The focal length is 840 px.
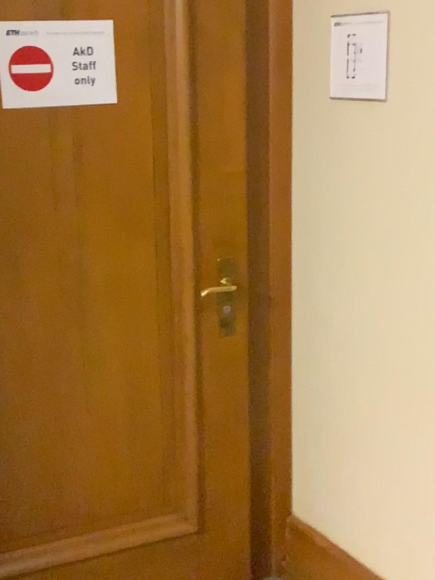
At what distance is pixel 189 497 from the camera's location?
2553 mm

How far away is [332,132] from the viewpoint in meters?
2.28

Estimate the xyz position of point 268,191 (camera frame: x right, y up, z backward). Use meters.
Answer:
(0.15, 0.29, -2.43)

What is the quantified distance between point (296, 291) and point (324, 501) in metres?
0.64

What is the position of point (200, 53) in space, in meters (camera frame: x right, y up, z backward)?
(-0.04, 0.65, -2.24)

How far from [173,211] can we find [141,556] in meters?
1.05

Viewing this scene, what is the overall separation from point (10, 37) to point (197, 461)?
132cm

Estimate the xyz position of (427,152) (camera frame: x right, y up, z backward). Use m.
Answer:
(0.50, 0.33, -1.99)

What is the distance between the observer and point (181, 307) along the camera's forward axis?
2384mm

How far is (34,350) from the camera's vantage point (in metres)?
2.26

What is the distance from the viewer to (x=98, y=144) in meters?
2.19

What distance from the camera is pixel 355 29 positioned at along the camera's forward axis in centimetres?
212

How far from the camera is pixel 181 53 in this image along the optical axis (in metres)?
2.20

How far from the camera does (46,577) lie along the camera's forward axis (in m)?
2.44

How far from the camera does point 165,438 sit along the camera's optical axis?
2485 millimetres

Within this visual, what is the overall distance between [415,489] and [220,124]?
1108 millimetres
